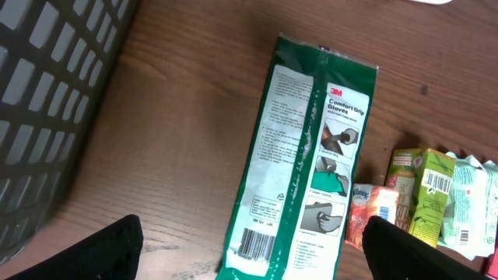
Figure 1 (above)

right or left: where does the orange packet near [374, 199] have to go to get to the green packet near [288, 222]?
Left.

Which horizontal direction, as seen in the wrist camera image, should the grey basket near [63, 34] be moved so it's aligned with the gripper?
Right.

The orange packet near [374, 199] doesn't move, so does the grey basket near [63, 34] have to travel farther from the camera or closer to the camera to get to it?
Farther.

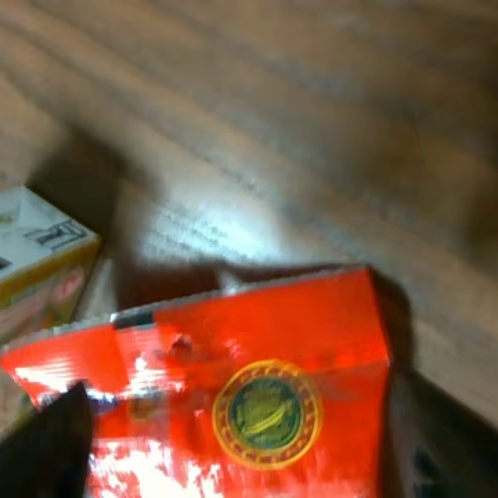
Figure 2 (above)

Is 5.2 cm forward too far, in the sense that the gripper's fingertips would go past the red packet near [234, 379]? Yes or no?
Yes.

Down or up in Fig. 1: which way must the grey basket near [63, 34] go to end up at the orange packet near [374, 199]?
Down.

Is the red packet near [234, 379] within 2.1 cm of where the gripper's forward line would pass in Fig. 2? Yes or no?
Yes.

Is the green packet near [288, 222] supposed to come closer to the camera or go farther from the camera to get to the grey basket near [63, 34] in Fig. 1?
Closer.

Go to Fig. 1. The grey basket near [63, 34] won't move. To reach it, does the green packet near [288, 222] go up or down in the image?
Up.

